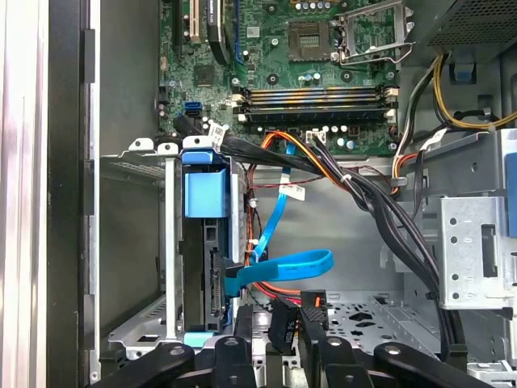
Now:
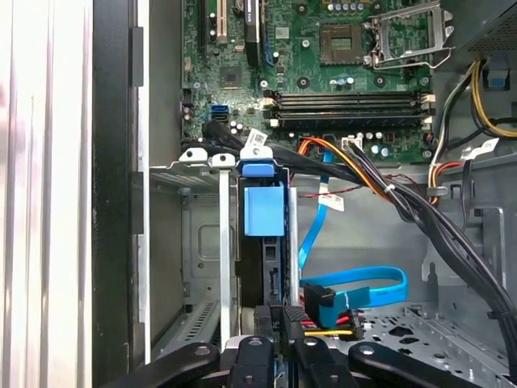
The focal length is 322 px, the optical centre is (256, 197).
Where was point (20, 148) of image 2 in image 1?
[12, 144]
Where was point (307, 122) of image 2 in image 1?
[273, 116]
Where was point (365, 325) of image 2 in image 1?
[329, 311]
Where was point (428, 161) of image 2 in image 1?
[393, 153]
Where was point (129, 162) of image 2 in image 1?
[81, 151]
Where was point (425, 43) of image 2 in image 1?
[391, 39]
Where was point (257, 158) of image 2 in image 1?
[197, 147]
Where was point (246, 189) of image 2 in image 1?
[187, 175]
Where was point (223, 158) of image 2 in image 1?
[168, 147]
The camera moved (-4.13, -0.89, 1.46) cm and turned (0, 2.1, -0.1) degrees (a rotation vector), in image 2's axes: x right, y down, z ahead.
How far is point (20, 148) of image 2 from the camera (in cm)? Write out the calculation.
Same point in image 1: (12, 144)
Lens distortion: small
Corrected for the turn = (12, 144) rotated by (0, -2.1, 0.1) degrees = (-7, 142)
Shift in x = -7 - 20 = -27 px
Pixels from centre = -7 - 256 = -263 px
Depth = (focal length * move right - pixels from centre * move ahead) / shift = (322 * (-4.13) - (-263) * 1.46) / (-27) = (-1329.86 - (-383.98)) / (-27) = -945.88 / (-27) = 35.0 cm
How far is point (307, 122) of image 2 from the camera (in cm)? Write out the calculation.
Same point in image 1: (273, 116)
Lens distortion: small
Corrected for the turn = (273, 116) rotated by (0, -2.1, 0.1) degrees = (261, 116)
Shift in x = 261 - 307 = -46 px
Pixels from centre = 261 - 256 = 5 px
Depth = (focal length * move right - pixels from centre * move ahead) / shift = (322 * (-4.13) - 5 * 1.46) / (-46) = (-1329.86 - 7.3) / (-46) = -1337.16 / (-46) = 29.1 cm
